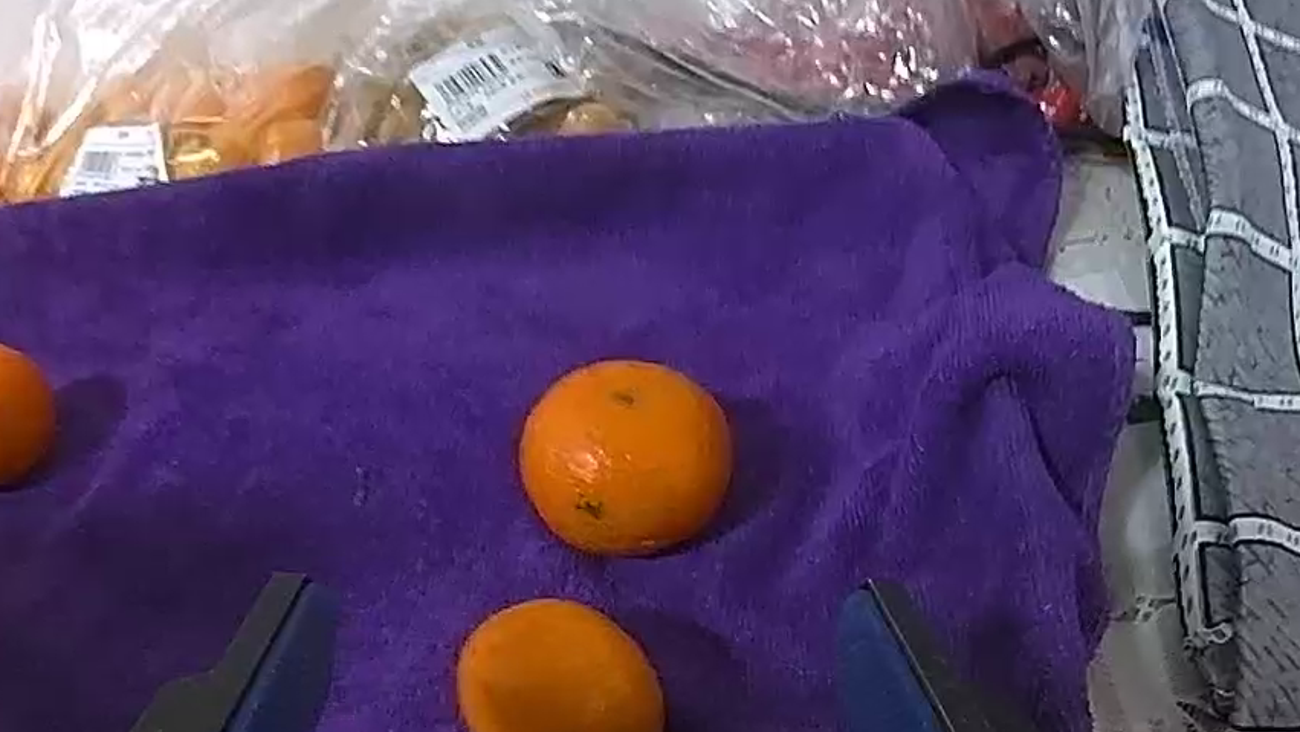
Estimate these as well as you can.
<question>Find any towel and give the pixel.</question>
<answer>(338, 303)</answer>
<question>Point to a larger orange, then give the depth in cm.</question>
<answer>(628, 476), 17.5 centimeters</answer>
